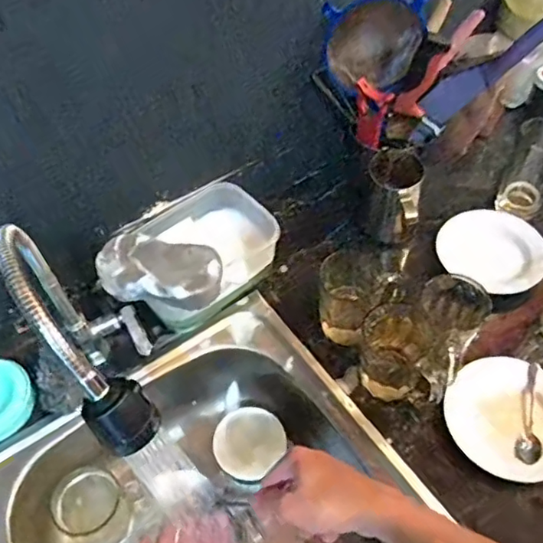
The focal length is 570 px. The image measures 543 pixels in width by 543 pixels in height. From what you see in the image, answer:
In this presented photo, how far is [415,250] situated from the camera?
81.1cm

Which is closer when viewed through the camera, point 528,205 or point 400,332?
point 400,332

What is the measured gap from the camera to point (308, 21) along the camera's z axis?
759 mm

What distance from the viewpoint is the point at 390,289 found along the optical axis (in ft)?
2.266

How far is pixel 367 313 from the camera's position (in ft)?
2.256

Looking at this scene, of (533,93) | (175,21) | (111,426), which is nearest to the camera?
(111,426)

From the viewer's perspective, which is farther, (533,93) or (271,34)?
(533,93)

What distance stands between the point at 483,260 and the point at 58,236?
57.1 cm

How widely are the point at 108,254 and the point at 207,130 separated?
230 mm

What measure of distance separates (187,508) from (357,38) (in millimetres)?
612

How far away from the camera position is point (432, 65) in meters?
0.685

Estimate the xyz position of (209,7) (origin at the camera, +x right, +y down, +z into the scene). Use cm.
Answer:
(-7.8, -33.2, 72.4)

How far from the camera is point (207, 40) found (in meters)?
0.745

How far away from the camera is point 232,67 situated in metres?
0.772

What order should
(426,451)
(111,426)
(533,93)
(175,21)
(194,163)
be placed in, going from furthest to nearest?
(533,93), (194,163), (175,21), (426,451), (111,426)

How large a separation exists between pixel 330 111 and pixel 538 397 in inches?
18.43

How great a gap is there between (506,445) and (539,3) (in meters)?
0.661

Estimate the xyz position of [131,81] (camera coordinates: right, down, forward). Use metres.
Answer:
(-0.177, -0.240, 0.726)

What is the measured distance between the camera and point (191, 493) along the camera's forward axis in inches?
21.00

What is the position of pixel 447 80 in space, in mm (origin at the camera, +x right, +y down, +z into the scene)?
(226, -246, 736)

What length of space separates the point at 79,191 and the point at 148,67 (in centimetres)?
18.1

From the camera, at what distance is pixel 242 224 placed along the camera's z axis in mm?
812

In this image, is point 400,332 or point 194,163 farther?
point 194,163
